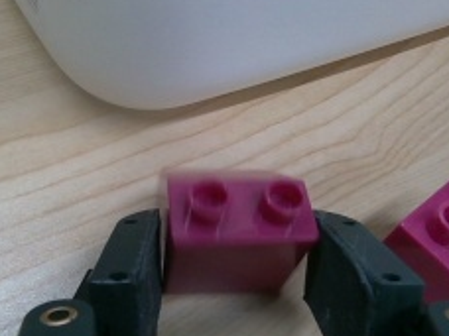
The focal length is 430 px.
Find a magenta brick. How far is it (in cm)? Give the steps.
Position in the image: (241, 226)
Edges: (168, 232), (318, 232)
Span in the image = 318 - 168 = 150 px
Real span ~ 3.1 cm
Distance from the camera = focal length * real span / span in the image = 430 * 3.1 / 150 = 8.9 cm
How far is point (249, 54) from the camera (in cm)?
12.6
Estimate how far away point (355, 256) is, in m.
0.076
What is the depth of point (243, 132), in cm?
14.4
